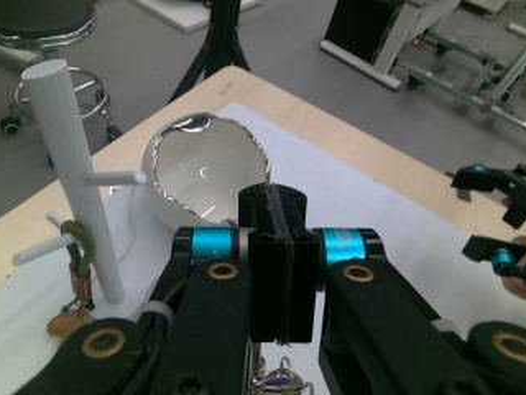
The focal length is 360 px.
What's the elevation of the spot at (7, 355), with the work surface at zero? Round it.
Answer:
0 inches
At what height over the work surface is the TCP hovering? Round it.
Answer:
10 inches
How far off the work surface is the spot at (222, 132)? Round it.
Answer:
4 inches
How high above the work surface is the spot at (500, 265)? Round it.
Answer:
5 inches
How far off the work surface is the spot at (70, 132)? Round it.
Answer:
9 inches
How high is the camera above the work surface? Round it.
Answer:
14 inches
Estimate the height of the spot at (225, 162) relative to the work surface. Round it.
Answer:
3 inches
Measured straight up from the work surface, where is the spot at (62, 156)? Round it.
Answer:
8 inches
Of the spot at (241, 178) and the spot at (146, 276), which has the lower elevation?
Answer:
the spot at (146, 276)
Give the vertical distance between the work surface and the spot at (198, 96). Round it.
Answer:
0 inches
